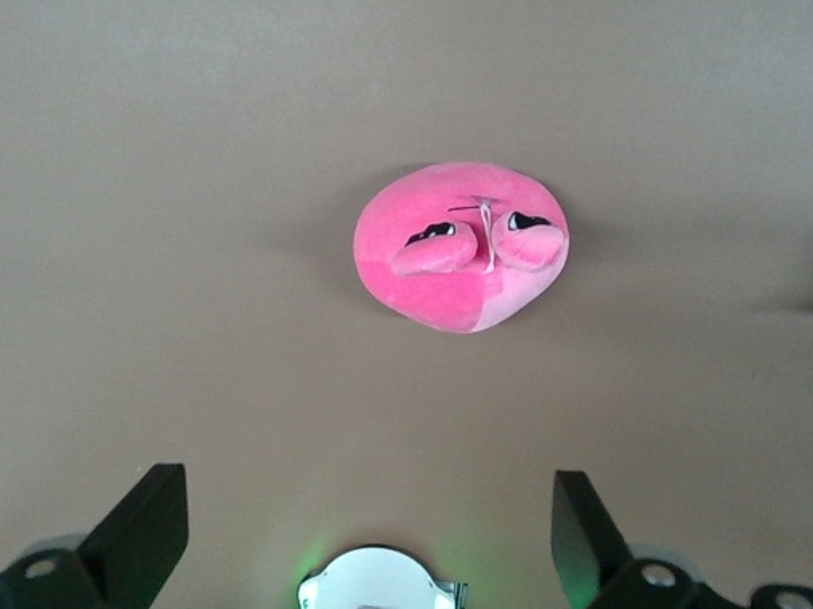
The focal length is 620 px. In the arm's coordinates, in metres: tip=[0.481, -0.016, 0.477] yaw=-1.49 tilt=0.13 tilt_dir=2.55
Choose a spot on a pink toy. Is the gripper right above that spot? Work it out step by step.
Pink toy: at (459, 242)
Where the gripper would land: (429, 274)
Error right in the image ~ 0.024 m
Error up in the image ~ 0.031 m
Image right, in the arm's axes = (cos(yaw), sin(yaw)) = (cos(-1.49), sin(-1.49)) = (0.081, -0.997)
Image up, in the arm's axes = (-sin(yaw), cos(yaw)) = (0.997, 0.081)
Move = error right * image right + error up * image up = 0.024 * (0.081, -0.997) + 0.031 * (0.997, 0.081) = (0.033, -0.021) m
Goal = tip + move = (0.481, -0.016) + (0.033, -0.021) = (0.514, -0.037) m
Distance to move = sqrt(0.033**2 + (-0.021)**2) = 0.039 m
Lined up (within 0.02 m)? 0.039 >= 0.02, so no
